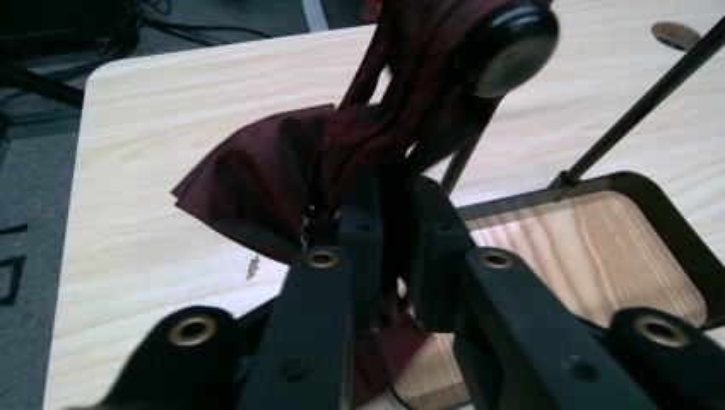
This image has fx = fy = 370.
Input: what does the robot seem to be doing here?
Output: it seems to be handling a dark red piece of fabric near a stand.
Input: What depth does the camera see the table near (154, 120) at? Report lengths in cm. Leave out the unit.
Output: 28.4
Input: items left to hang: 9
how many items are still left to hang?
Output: there are 9 items left to hang.
Input: distance camera the surface at (264, 52)
Report lengths in cm. Leave out the unit.
Output: 33.0
Input: Out of the wood-floored tray near (631, 183) and the surface at (33, 357), which is closer in?
Output: wood-floored tray near (631, 183)
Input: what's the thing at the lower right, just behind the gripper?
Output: it's a tray with a dark rim and a wooden base.
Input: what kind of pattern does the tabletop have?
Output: pale wood grain
